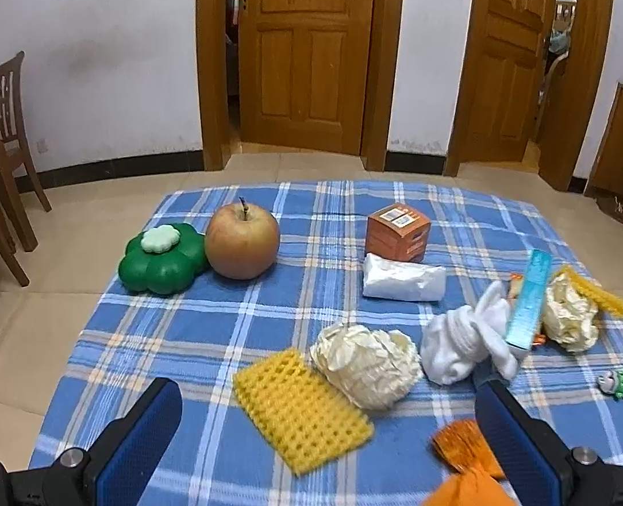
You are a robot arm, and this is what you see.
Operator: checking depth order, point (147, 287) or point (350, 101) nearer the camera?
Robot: That's point (147, 287).
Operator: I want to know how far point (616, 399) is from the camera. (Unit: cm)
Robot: It's 19.8 centimeters away.
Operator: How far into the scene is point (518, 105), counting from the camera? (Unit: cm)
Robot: Depth: 198.7 centimeters.
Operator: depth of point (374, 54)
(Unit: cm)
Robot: The camera is 162.4 centimeters from point (374, 54).
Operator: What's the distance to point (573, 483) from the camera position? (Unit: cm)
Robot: About 4.8 centimeters.
